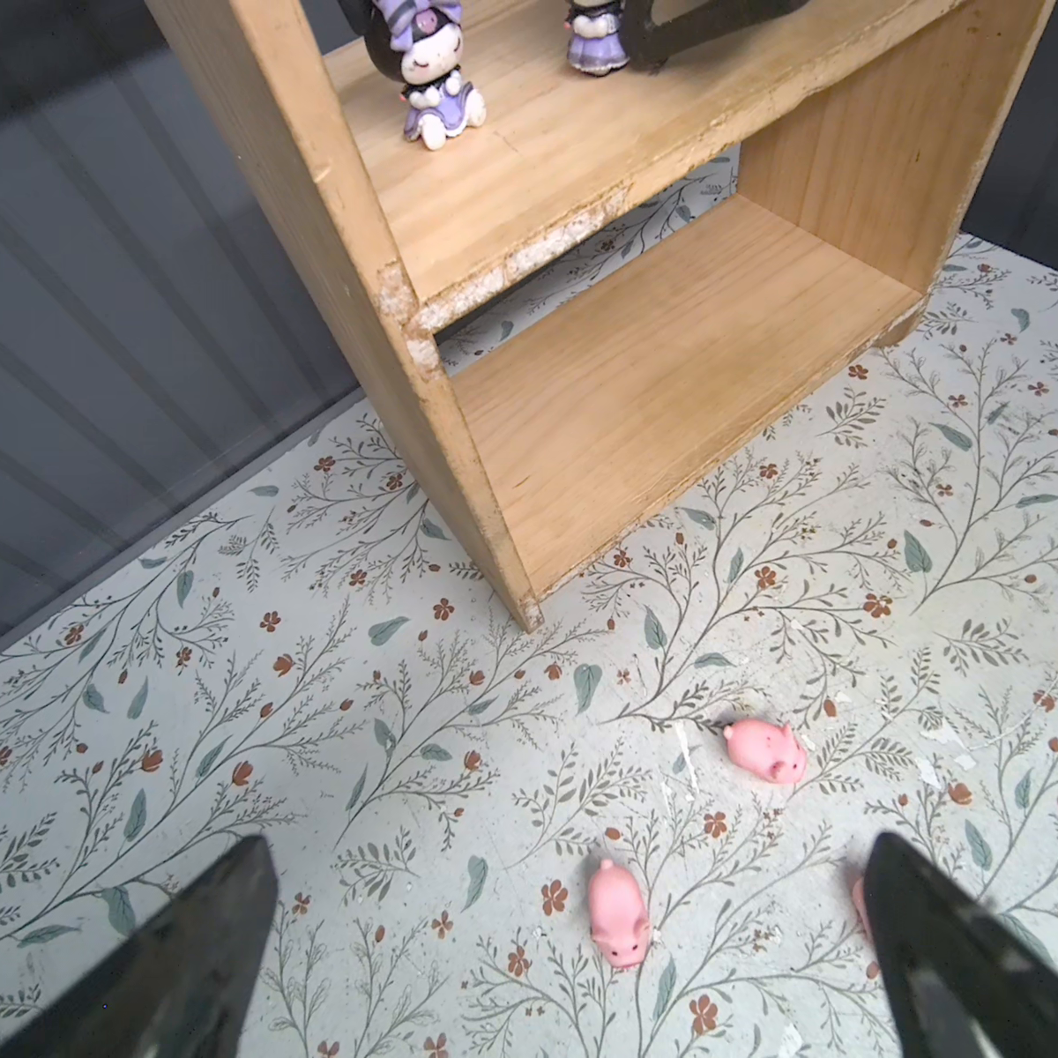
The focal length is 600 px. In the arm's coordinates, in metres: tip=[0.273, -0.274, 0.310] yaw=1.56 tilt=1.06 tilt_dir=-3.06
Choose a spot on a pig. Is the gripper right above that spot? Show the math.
Pig: pixel (616, 911)
Going straight down, the gripper lands at: (643, 931)
Offset right in the image ~ -0.014 m
Offset up in the image ~ 0.009 m
Image right, in the arm's axes = (cos(yaw), sin(yaw)) = (cos(1.56), sin(1.56)) = (0.011, 1.000)
Image up, in the arm's axes = (-sin(yaw), cos(yaw)) = (-1.000, 0.011)
Move = offset right * image right + offset up * image up = -0.014 * (0.011, 1.000) + 0.009 * (-1.000, 0.011) = (-0.009, -0.014) m
New position = tip + move = (0.273, -0.274) + (-0.009, -0.014) = (0.264, -0.288) m
Length of the move = sqrt((-0.009)**2 + (-0.014)**2) = 0.017 m
Lined up (within 0.02 m)? 0.017 < 0.02, so yes
